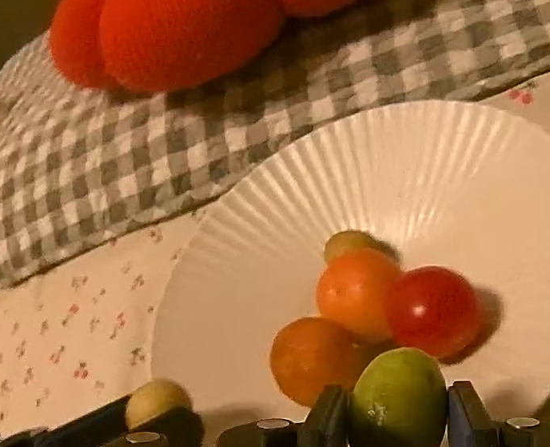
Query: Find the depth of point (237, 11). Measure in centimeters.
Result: Estimated at 34.7 cm.
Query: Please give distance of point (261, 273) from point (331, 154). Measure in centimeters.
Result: Straight line: 7.4 cm.
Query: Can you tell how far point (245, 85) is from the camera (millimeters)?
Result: I'd estimate 400 mm.
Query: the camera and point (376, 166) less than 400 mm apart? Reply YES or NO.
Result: YES
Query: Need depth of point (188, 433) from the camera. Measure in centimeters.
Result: 20.5 cm, roughly.
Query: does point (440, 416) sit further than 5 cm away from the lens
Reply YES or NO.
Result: YES
